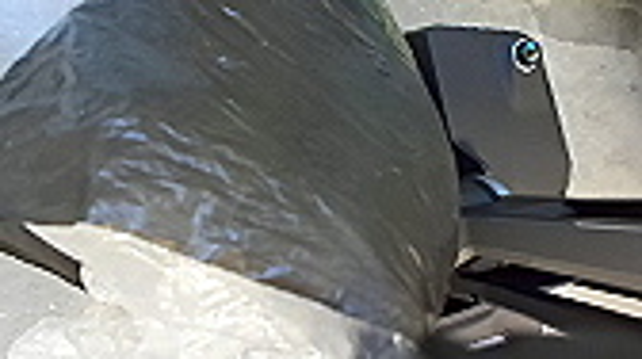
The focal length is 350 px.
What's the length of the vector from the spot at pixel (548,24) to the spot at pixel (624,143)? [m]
0.472 meters
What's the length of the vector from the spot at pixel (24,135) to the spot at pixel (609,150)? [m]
1.417 meters
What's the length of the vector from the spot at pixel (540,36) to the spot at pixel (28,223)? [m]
1.247 meters
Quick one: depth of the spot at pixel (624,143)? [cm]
112.2 centimeters
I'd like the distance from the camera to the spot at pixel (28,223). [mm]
132 millimeters
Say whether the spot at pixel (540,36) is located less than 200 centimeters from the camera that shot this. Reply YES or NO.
YES
